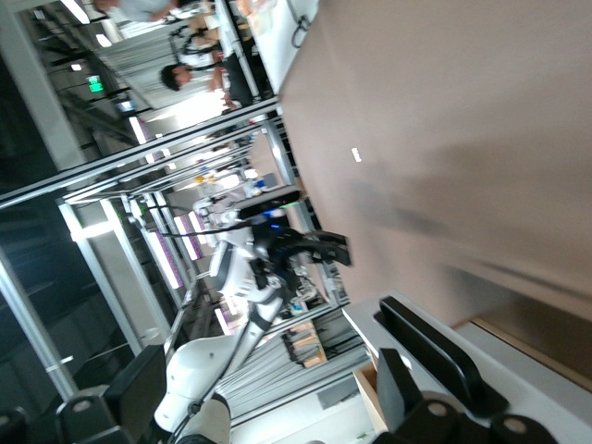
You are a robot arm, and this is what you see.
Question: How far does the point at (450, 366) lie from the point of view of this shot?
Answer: 29.4 centimeters

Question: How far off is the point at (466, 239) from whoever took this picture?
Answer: 47.6 centimeters

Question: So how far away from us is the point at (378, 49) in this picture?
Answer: 50.2 centimeters

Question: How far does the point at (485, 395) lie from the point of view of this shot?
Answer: 27.0 centimeters

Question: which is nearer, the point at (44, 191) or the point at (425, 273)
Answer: the point at (425, 273)

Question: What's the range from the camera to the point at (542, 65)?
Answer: 27.7 centimeters

